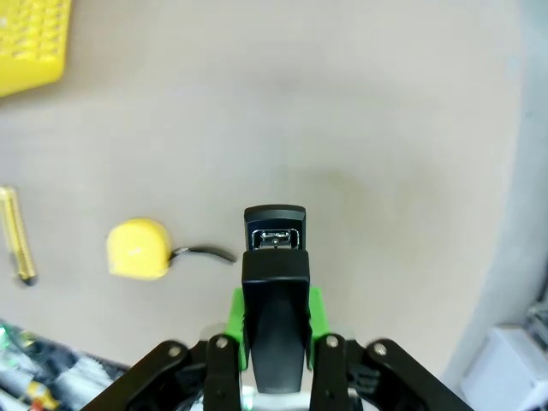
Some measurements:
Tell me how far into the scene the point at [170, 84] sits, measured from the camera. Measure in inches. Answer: Close to 9.7 in.
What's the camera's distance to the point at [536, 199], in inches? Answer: 43.4 in, roughly.
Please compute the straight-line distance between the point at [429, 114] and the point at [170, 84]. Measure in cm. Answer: 22.9 cm
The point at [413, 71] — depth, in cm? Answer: Its depth is about 23.1 cm.
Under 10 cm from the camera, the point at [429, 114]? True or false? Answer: false
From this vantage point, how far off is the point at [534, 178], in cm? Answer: Its depth is about 107.8 cm.
